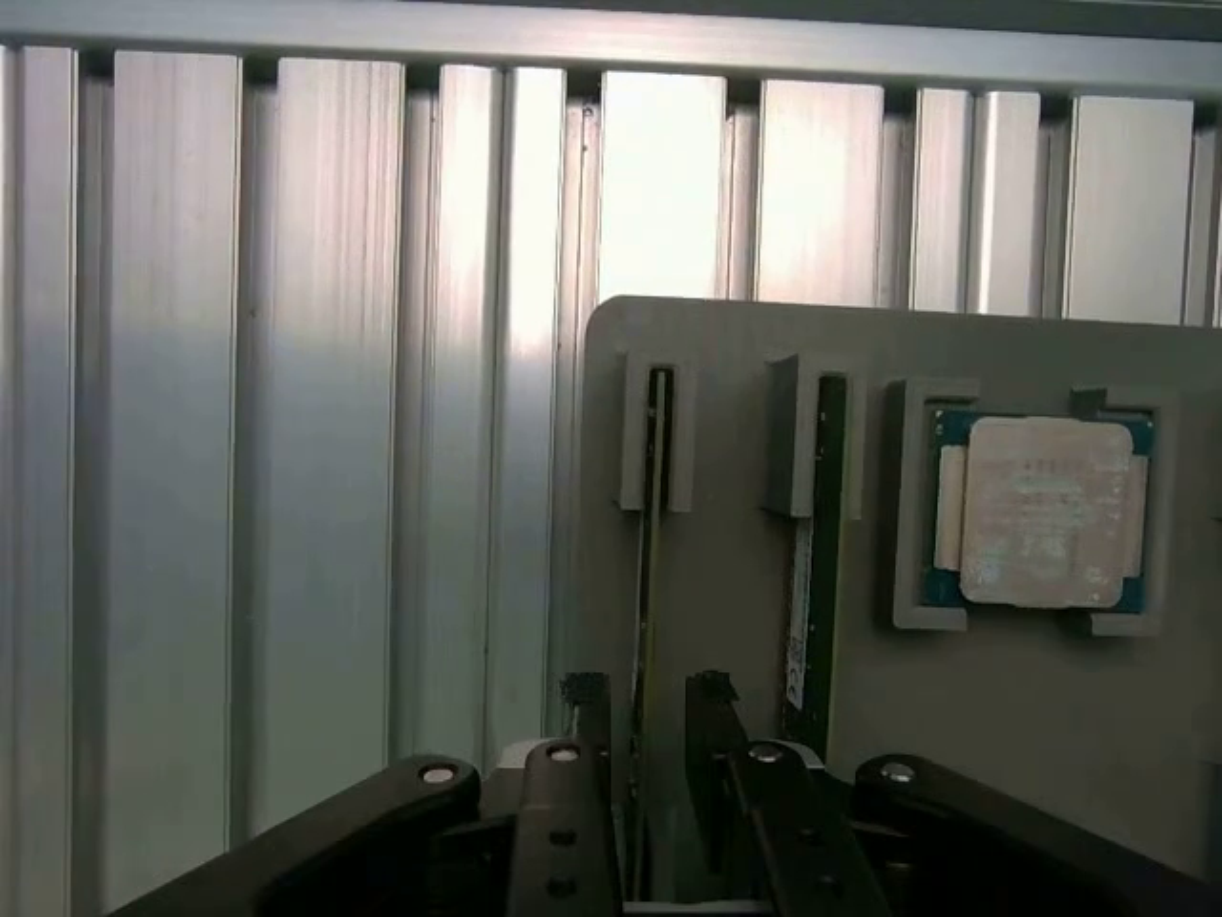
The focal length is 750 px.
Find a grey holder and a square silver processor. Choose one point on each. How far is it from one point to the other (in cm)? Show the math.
Grey holder: pixel (736, 648), depth: about 18.1 cm
Square silver processor: pixel (1043, 509), depth: about 16.9 cm
Difference in the image plane: about 7.6 cm
Depth difference = 18.1 - 16.9 = 1.2 cm
Distance = sqrt(difference in the image plane^2 + depth difference^2) = sqrt(7.6^2 + 1.2^2) = 7.7 cm
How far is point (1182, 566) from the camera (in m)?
0.184
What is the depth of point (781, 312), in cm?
18.1
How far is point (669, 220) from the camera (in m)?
0.187
